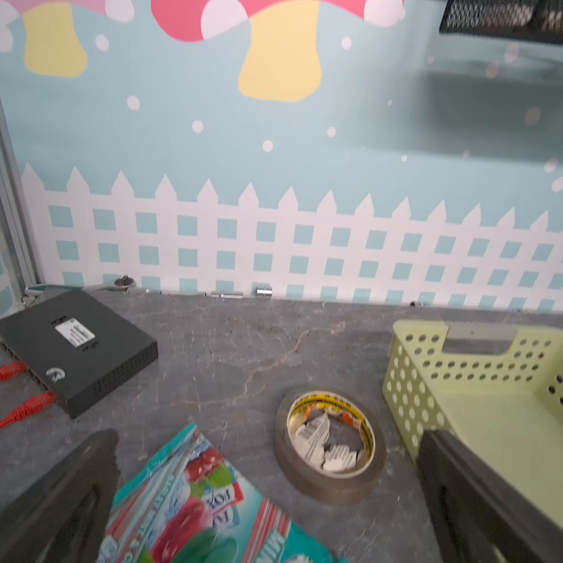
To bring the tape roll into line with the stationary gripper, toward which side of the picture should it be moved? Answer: left
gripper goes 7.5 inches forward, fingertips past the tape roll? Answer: Yes
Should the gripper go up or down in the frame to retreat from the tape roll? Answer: up
